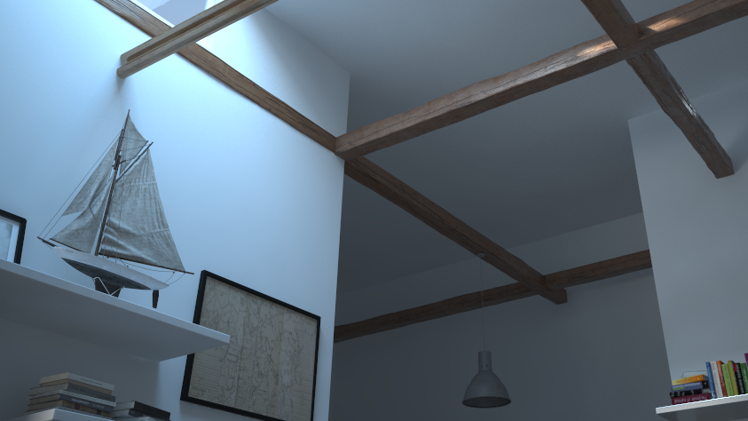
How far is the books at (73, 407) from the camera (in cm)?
301.2
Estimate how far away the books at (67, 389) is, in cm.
305.9
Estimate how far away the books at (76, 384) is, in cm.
307.6
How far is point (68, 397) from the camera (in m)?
3.041
